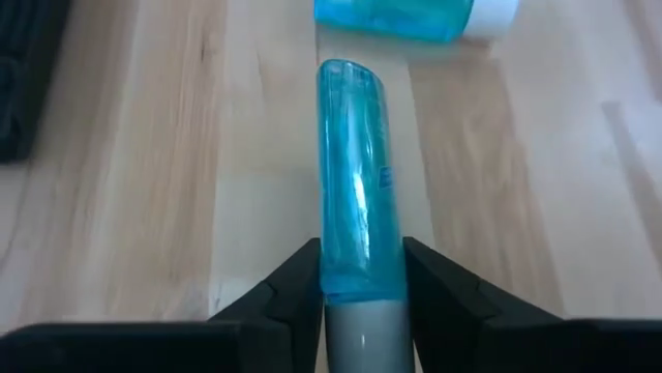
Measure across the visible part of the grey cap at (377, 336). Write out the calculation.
Physical span ≈ 2.0 cm
Edges: (327, 339), (410, 335)
Span in the image = sqrt((410 - 327)^2 + (339 - 335)^2) = 83 px
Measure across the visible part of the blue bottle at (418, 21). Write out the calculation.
Physical span ≈ 8.9 cm
Edges: (318, 21), (511, 21)
Span in the image = 511 - 318 = 193 px
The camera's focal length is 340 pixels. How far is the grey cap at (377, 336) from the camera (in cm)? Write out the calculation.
Distance from the camera = focal length * physical span / span in the image = 340 * 2.0 / 83 = 8.2 cm
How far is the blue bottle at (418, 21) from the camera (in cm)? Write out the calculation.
Distance from the camera = focal length * physical span / span in the image = 340 * 8.9 / 193 = 15.7 cm
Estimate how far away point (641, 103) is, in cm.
15.9
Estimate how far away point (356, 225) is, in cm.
8.6
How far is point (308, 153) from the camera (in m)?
0.143
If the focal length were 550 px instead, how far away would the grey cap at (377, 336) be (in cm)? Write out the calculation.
Distance from the camera = focal length * physical span / span in the image = 550 * 2.0 / 83 = 13.3 cm
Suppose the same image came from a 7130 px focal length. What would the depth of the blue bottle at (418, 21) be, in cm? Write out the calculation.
Distance from the camera = focal length * physical span / span in the image = 7130 * 8.9 / 193 = 328.8 cm
